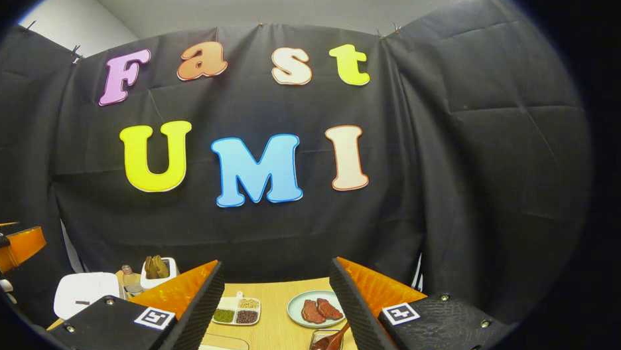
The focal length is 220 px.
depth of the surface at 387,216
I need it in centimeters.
96.5
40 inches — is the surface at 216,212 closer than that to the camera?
yes
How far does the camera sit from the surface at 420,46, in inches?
32.7
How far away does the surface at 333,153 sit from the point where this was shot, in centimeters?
91.4
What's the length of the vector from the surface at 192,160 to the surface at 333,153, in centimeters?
58.7
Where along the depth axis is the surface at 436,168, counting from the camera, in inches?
32.8
